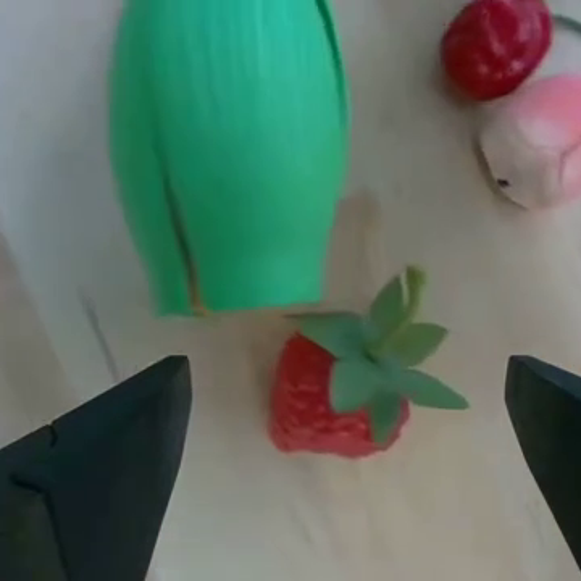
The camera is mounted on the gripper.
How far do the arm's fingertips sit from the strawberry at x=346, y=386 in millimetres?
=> 5 millimeters
